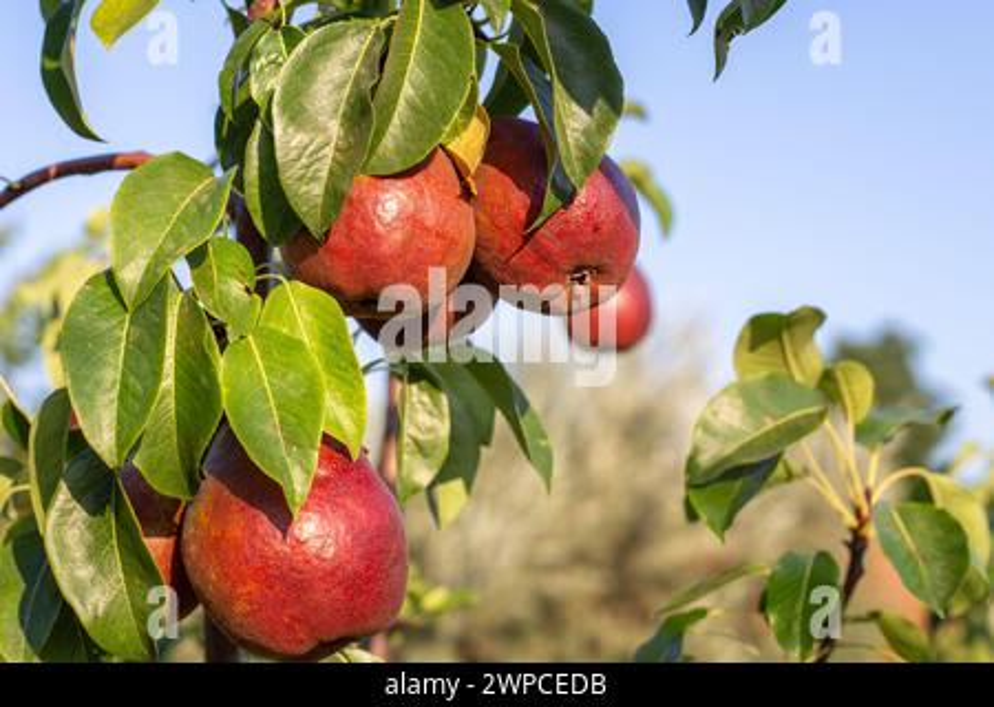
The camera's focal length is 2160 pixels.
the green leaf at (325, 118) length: 3 in
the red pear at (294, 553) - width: 3 in
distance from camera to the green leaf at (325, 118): 28 in
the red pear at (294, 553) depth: 28 in
